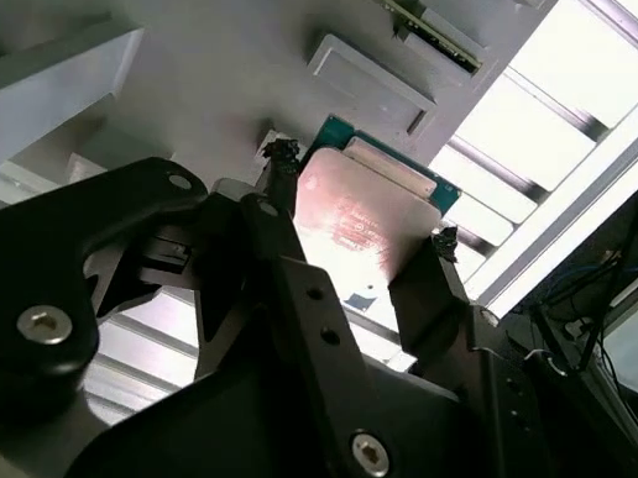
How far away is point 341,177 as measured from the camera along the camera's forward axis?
13.5 cm

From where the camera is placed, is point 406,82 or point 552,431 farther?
point 406,82

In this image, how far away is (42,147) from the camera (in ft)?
0.78

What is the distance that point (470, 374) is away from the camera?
0.315ft

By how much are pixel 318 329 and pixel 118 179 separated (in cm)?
5.1

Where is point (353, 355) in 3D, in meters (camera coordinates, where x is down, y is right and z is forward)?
(0.018, 0.005, 0.078)

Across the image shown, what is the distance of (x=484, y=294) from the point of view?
0.945 feet

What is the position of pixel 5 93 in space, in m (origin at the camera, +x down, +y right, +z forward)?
(-0.038, -0.082, 0.128)

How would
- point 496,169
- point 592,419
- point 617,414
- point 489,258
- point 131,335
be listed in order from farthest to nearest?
point 617,414 > point 131,335 > point 489,258 > point 496,169 > point 592,419

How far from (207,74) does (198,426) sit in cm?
18.7

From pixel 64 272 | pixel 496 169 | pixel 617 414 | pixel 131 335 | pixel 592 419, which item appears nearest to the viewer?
pixel 64 272

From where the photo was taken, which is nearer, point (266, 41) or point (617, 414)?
point (266, 41)

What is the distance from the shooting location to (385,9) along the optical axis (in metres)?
0.20

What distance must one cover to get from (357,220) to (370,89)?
92 millimetres

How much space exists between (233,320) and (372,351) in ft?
0.75

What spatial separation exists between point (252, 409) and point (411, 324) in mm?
78

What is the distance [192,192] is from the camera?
10.5cm

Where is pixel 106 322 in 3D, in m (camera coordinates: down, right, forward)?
(0.053, -0.133, 0.305)

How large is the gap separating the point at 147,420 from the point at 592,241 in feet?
4.51

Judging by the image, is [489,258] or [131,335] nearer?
[489,258]

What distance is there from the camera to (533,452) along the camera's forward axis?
3.04 inches

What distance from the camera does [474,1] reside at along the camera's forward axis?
201 mm

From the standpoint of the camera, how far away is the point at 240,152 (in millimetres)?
238
